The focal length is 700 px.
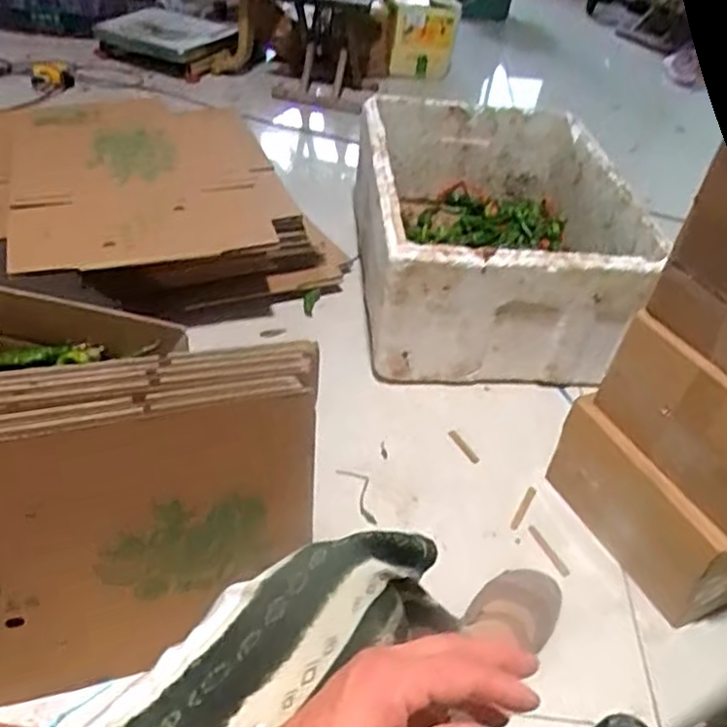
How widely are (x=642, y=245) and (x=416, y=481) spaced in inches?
20.62

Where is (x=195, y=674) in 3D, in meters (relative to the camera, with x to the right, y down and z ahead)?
(-0.088, 0.163, 0.369)

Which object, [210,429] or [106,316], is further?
[106,316]

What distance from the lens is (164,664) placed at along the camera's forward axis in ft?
1.246

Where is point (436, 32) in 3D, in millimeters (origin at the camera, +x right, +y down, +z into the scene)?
(222, -1002, 2129)

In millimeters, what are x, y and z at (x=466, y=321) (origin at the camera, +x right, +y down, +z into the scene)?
(155, -64, 1062)

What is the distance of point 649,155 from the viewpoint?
1.921 metres

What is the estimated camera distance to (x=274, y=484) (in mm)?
695

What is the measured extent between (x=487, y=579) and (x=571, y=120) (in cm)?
95.8

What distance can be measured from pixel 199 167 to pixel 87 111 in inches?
10.64

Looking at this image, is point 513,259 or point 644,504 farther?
point 513,259

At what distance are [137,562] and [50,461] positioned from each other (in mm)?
156

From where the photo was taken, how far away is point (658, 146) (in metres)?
1.932

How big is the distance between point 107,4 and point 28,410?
196.5 centimetres

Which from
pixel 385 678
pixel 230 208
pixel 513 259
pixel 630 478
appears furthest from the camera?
pixel 230 208

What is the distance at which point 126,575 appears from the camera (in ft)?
2.246

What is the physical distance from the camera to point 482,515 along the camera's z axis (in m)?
0.955

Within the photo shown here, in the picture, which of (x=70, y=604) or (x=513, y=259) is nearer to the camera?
(x=70, y=604)

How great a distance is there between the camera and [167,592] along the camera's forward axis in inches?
28.26

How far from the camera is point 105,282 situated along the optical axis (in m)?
1.127

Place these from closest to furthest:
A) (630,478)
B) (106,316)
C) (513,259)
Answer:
(106,316) < (630,478) < (513,259)

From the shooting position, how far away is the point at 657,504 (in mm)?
846

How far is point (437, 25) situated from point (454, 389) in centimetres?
143.6
